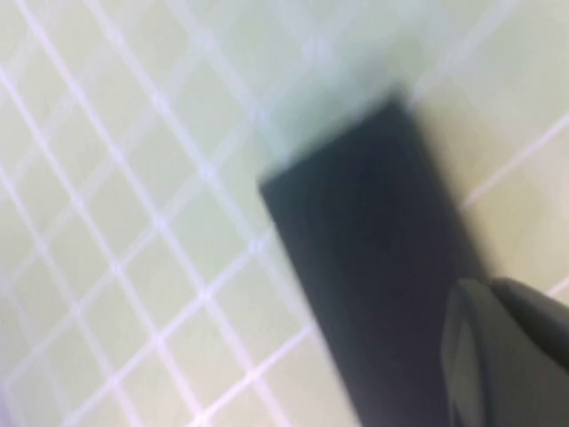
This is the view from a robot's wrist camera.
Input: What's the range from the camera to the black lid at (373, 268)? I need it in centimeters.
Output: 22.2 centimeters
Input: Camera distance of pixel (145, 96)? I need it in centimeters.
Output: 28.9 centimeters
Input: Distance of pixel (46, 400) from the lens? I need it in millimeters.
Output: 322 millimeters
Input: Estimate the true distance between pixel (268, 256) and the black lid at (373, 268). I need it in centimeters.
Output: 5.8 centimeters
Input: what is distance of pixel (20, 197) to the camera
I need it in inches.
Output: 13.0 inches
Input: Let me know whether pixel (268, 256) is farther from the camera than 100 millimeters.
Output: Yes
